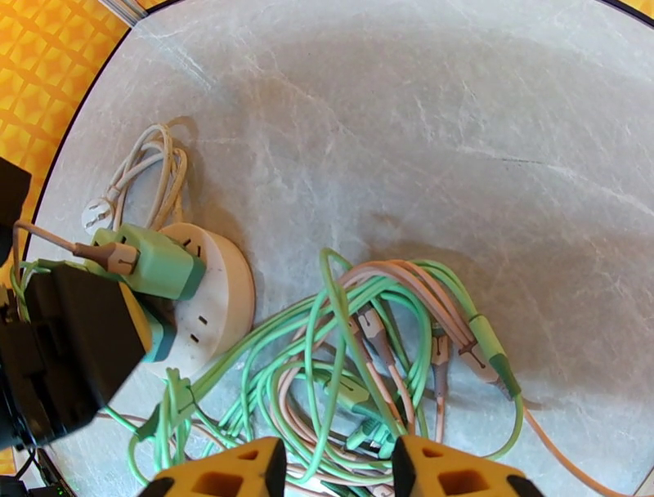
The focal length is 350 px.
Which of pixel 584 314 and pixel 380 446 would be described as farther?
pixel 380 446

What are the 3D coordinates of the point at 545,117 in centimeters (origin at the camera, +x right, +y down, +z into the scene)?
(13.2, -9.5, 17.0)

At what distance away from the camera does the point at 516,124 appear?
6.91 inches

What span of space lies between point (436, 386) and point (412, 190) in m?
0.11

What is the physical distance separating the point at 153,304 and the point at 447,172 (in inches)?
7.58

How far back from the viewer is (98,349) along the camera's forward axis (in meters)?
0.11

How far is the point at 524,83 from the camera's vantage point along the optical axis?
17.7cm

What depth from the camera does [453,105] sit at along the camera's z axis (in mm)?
191

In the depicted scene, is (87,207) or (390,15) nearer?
(390,15)

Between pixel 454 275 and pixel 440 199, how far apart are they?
0.05 metres

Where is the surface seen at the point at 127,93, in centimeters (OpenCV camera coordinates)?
(-26.9, -22.3, 33.1)

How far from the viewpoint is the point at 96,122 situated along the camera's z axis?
348 millimetres

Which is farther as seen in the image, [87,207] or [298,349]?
[87,207]

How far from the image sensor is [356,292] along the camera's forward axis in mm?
172

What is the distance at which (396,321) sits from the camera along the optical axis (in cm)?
18.5

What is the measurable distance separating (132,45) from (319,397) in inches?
22.34

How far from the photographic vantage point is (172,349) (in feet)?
0.61

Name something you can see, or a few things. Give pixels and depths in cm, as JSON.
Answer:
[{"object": "socket", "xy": [217, 294], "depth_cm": 18.6}]
